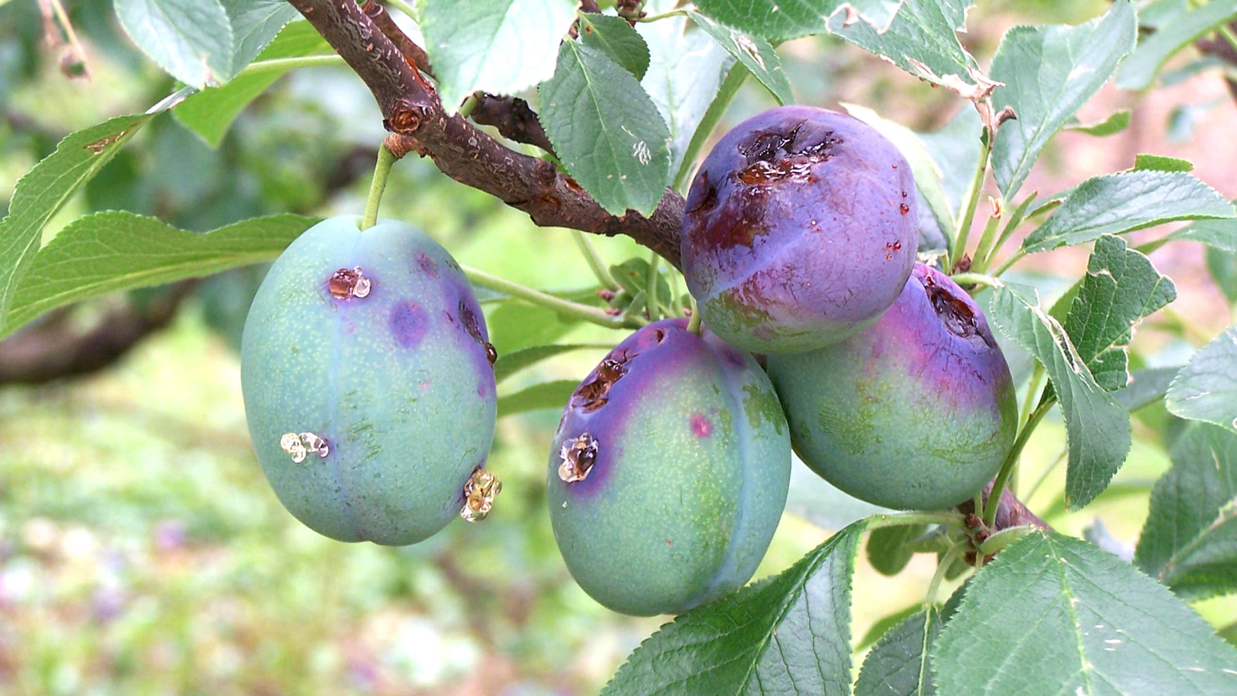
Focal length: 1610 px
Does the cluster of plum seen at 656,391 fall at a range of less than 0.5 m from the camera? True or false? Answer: True
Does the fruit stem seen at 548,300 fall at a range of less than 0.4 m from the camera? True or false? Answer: True
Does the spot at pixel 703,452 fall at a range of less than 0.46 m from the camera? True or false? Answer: True
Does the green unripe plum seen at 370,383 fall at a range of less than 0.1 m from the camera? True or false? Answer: False
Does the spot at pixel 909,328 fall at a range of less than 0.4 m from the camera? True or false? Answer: True
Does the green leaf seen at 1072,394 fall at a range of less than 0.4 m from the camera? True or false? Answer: True
